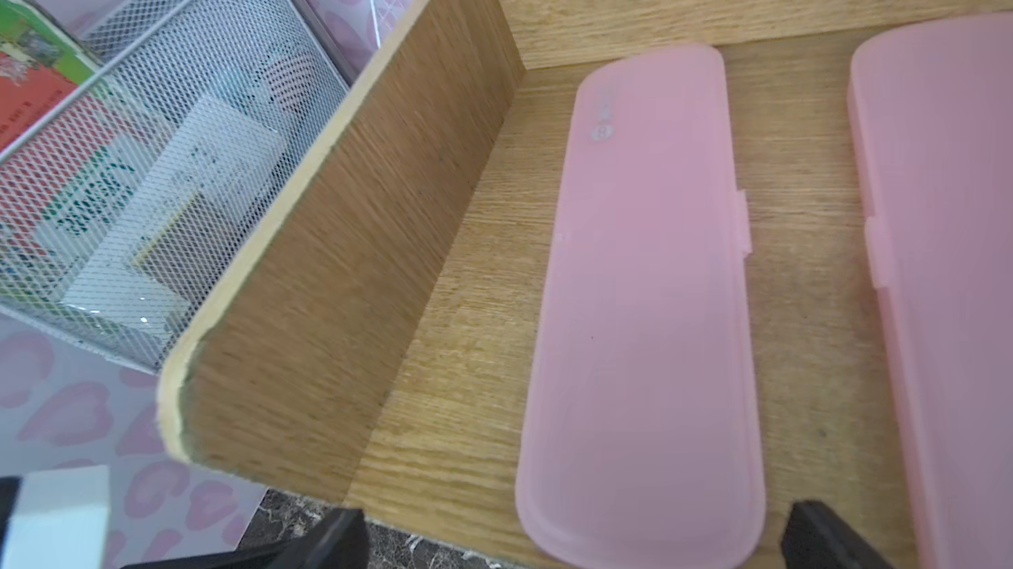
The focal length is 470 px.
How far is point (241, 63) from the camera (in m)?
0.473
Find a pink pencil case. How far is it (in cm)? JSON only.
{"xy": [638, 471], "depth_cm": 14.3}
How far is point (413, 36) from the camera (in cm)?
21.0
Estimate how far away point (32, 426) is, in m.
0.431
